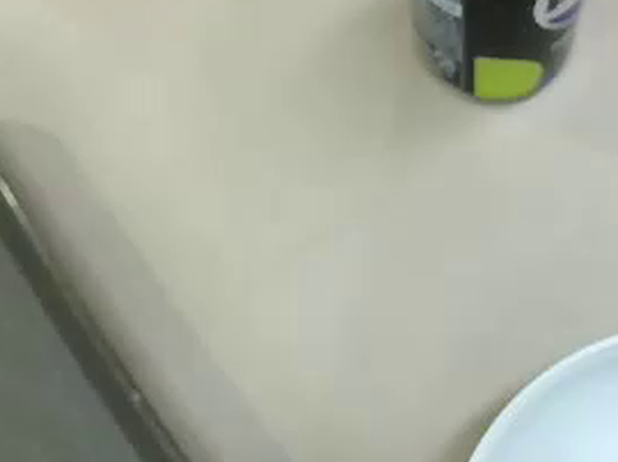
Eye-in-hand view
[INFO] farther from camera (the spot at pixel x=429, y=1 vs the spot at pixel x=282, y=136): the spot at pixel x=282, y=136
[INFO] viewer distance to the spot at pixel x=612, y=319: 0.242 metres
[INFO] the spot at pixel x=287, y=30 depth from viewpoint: 0.264 metres
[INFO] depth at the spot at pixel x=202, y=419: 0.238 metres
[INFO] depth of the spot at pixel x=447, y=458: 0.235 metres
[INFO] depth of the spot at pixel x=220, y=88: 0.260 metres
